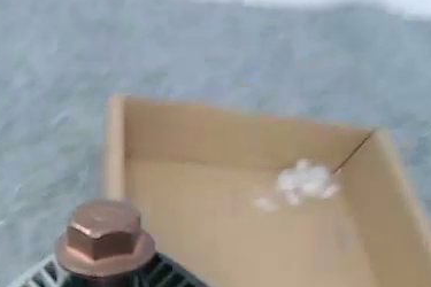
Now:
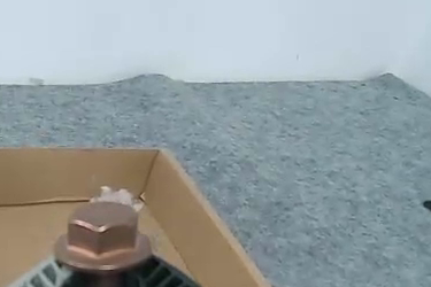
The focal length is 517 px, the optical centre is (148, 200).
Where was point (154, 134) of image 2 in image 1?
[359, 88]
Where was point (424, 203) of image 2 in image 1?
out of view
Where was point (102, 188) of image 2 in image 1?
[299, 162]
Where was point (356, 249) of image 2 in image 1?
out of view
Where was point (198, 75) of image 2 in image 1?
[423, 12]
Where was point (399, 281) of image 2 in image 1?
out of view
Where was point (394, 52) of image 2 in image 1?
out of view
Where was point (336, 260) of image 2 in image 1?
out of view
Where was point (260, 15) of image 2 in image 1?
out of view
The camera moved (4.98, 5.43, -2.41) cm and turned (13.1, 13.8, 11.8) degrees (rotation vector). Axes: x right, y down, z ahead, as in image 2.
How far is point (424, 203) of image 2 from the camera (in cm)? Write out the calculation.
Same point in image 1: out of view, so can't triangulate
Estimated depth ~ 51.2 cm
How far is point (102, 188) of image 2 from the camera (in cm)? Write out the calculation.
Same point in image 1: (299, 162)
Lens distortion: small
Corrected for the turn = (299, 162) rotated by (-13.1, -13.8, -11.8) degrees = (173, 263)
Parallax in y = 263 - 188 = 75 px
Pixels from centre = 263 - 200 = 63 px
Depth = (focal length * move down - pixels from centre * move ahead) / parallax = (517 * 5.43 - 63 * (-2.41)) / 75 = (2807.31 - (-151.83)) / 75 = 2959.14 / 75 = 39.5 cm
